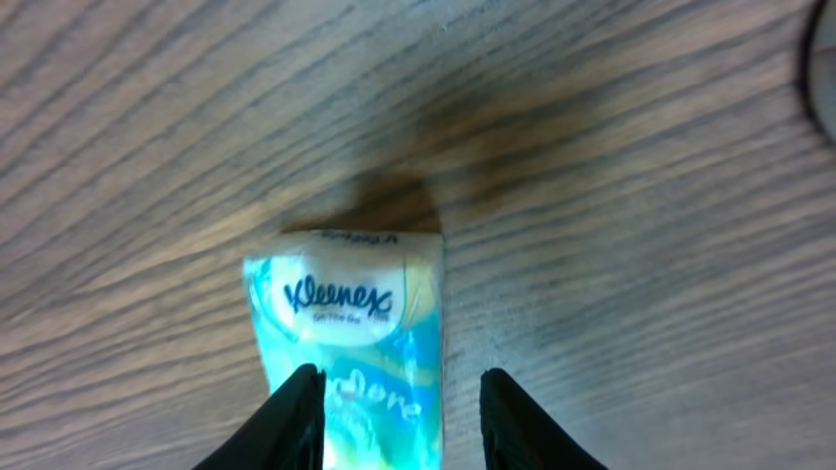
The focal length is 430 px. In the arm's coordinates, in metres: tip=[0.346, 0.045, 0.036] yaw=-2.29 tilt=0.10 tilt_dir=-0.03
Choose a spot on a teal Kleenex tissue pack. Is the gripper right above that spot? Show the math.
Teal Kleenex tissue pack: at (344, 286)
Spot straight below the gripper: (416, 356)
Offset right in the image ≈ -0.017 m
Offset up in the image ≈ 0.017 m
Image right, in the arm's axes = (cos(yaw), sin(yaw)) = (cos(-2.29), sin(-2.29)) = (-0.659, -0.752)
Image up, in the arm's axes = (-sin(yaw), cos(yaw)) = (0.752, -0.659)
Move = offset right * image right + offset up * image up = -0.017 * (-0.659, -0.752) + 0.017 * (0.752, -0.659) = (0.024, 0.002) m
Goal = tip + move = (0.346, 0.045) + (0.024, 0.002) = (0.370, 0.047) m
Distance to move = sqrt(0.024^2 + 0.002^2) = 0.024 m
Lined up (within 0.02 m)? 0.024 >= 0.02, so no
